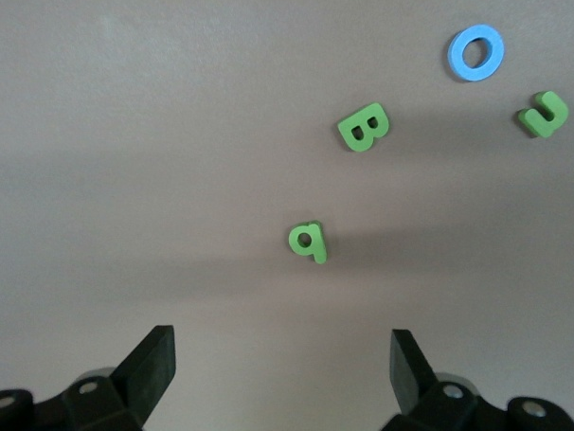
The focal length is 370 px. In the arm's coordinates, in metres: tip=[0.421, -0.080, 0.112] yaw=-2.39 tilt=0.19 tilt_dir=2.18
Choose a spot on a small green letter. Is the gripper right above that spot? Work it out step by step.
Small green letter: pixel (313, 246)
Going straight down, the gripper lands at: (296, 249)
Error right in the picture ≈ 0.013 m
Error up in the picture ≈ 0.002 m
Picture right, in the arm's axes = (cos(yaw), sin(yaw)) = (cos(-2.39), sin(-2.39)) = (-0.731, -0.683)
Picture up, in the arm's axes = (-sin(yaw), cos(yaw)) = (0.683, -0.731)
Move = error right · picture right + error up · picture up = 0.013 · (-0.731, -0.683) + 0.002 · (0.683, -0.731) = (-0.008, -0.010) m
Goal = tip + move = (0.421, -0.080) + (-0.008, -0.010) = (0.413, -0.090) m
Distance to move = √((-0.008)² + (-0.010)²) = 0.013 m
Lined up (within 0.02 m)? 0.013 < 0.02, so yes
